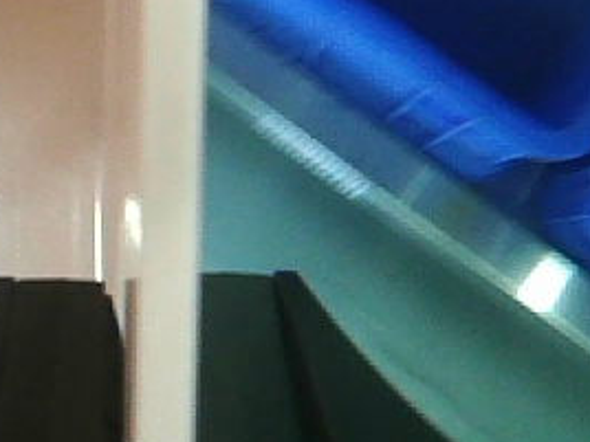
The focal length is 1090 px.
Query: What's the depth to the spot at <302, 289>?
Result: approximately 4.2 in
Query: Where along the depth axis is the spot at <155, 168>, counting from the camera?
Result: approximately 4.1 in
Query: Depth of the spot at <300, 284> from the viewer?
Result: approximately 4.2 in
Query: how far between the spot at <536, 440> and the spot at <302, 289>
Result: approximately 37.9 in
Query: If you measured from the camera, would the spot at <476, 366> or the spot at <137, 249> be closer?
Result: the spot at <137, 249>
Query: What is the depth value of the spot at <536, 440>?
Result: approximately 40.5 in
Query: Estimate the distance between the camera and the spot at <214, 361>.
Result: approximately 3.7 in
